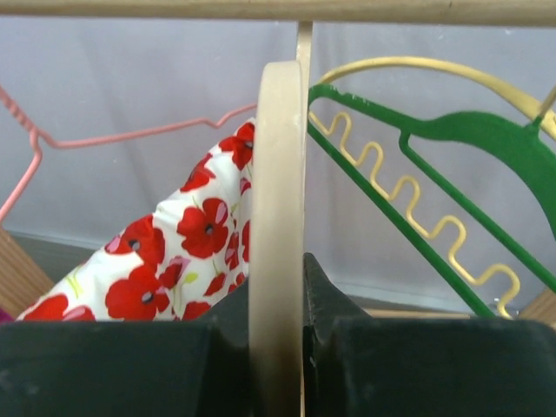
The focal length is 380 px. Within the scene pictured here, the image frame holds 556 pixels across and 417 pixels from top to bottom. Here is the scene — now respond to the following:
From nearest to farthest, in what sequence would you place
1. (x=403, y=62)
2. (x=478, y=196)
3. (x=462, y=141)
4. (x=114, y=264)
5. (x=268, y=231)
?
1. (x=268, y=231)
2. (x=462, y=141)
3. (x=403, y=62)
4. (x=114, y=264)
5. (x=478, y=196)

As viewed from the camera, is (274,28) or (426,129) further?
(274,28)

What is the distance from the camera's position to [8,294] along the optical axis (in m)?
0.358

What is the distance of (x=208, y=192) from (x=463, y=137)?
0.747 feet

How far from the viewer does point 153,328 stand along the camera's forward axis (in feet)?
0.113

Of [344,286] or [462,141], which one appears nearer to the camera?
[462,141]

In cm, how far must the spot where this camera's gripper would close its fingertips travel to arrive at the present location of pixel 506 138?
15.6

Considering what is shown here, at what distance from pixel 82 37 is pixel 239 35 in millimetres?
189

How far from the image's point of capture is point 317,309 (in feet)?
0.281

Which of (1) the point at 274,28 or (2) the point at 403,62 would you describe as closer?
(2) the point at 403,62

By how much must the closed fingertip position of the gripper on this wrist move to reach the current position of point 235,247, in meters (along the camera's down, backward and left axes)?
(0.022, -0.260, 0.049)

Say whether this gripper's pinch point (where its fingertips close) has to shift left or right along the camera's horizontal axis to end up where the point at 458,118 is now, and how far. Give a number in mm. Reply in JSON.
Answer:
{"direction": "right", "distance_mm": 112}

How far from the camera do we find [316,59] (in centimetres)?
40.4

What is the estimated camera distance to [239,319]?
0.079 metres

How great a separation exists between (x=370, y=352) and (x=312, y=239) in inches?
23.55

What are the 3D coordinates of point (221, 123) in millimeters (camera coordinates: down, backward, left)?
(-109, -489, 71)

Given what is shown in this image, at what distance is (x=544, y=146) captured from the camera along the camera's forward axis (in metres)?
0.202

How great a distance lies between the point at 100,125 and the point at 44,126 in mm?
93

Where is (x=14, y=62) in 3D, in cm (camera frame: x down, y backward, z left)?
(-18.5, -49.1, 33.5)

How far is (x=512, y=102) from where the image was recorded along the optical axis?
217mm

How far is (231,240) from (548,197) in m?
0.283

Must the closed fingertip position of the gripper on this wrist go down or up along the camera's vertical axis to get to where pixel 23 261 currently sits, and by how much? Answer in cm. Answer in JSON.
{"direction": "down", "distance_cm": 3.2}

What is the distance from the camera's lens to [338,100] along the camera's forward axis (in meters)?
0.333

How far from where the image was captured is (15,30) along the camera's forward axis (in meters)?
0.459

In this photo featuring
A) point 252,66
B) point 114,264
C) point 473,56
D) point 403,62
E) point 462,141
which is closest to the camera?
point 462,141

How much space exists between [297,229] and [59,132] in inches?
23.81

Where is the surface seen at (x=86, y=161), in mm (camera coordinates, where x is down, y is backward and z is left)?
(-74, -598, 298)
